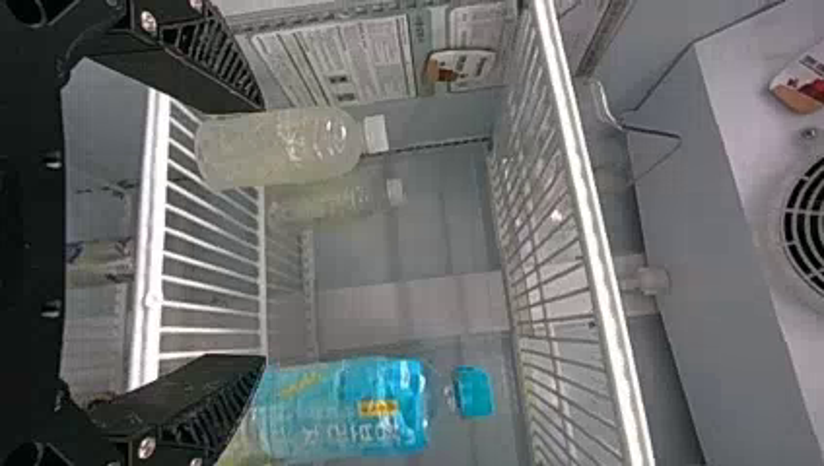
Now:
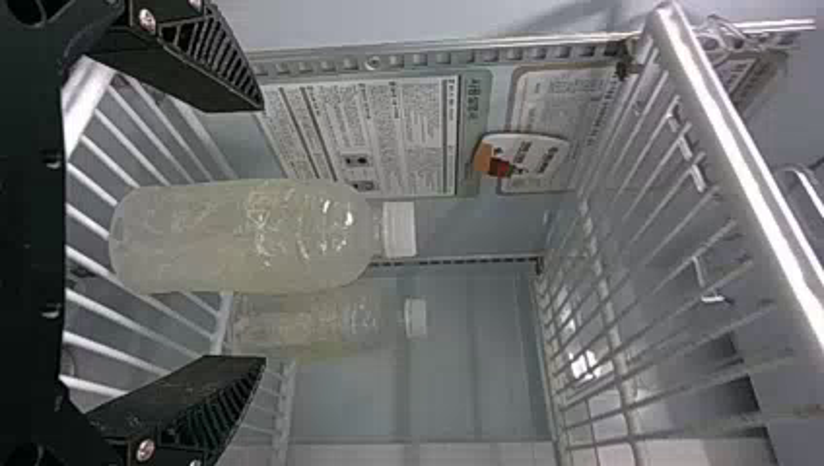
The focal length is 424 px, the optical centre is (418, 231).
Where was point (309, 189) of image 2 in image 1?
[315, 114]
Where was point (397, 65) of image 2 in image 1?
[361, 12]
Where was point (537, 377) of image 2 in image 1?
[490, 225]
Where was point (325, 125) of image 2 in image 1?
[313, 57]
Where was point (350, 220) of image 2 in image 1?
[345, 132]
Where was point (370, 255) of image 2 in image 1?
[359, 152]
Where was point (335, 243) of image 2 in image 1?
[338, 148]
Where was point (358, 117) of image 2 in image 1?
[337, 49]
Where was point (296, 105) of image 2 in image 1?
[290, 45]
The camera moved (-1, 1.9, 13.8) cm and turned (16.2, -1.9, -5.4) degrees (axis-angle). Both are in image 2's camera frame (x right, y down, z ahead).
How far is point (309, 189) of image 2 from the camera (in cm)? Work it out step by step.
Same point in image 1: (315, 114)
Lens distortion: small
Without the rotation = (315, 114) rotated by (-16.2, 1.9, 5.4) degrees = (339, 229)
Shift in y = 229 − 189 = 40 px
Pixels from centre = 229 − 231 = -2 px
Depth = (focal length × move down − pixels from centre × move ahead) ÷ shift = (424 × 1.9 − (-2) × 13.8) ÷ 40 = (805.6 − (-27.6)) ÷ 40 = 833.2 ÷ 40 = 20.8 cm
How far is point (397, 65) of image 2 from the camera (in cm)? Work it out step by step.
Same point in image 1: (361, 12)
Lens distortion: small
Without the rotation = (361, 12) rotated by (-16.2, 1.9, 5.4) degrees = (394, 145)
Shift in y = 145 − 65 = 80 px
Pixels from centre = 145 − 231 = -86 px
Depth = (focal length × move down − pixels from centre × move ahead) ÷ shift = (424 × 1.9 − (-86) × 13.8) ÷ 80 = (805.6 − (-1186.8)) ÷ 80 = 1992.4 ÷ 80 = 24.9 cm
